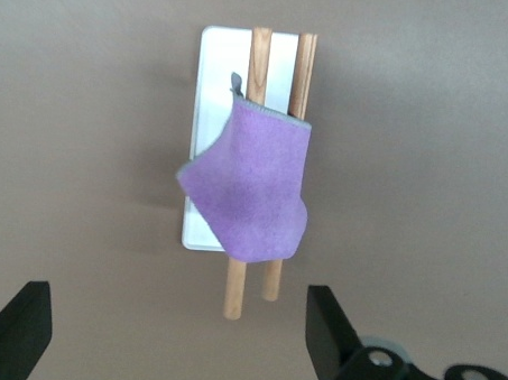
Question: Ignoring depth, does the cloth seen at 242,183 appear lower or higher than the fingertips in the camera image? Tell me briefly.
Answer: The cloth seen at 242,183 is higher in the camera image.

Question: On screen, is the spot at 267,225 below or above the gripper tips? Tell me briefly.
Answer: In the image, the spot at 267,225 is above the gripper tips.

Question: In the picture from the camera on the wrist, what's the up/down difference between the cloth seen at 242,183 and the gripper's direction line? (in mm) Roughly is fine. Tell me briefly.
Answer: 19 mm up.

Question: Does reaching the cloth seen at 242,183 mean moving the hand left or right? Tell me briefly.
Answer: My answer: right.

